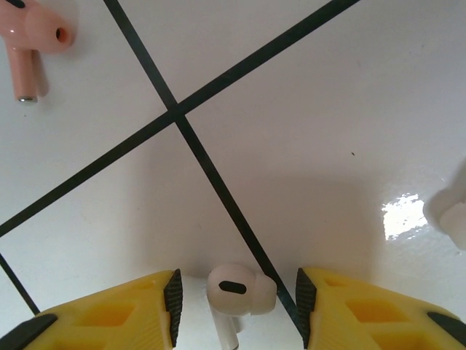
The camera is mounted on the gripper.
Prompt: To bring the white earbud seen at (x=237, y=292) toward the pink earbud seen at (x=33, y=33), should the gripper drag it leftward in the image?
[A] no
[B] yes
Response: [B]

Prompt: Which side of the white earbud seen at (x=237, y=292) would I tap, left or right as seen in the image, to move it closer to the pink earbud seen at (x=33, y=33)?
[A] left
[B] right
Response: [B]

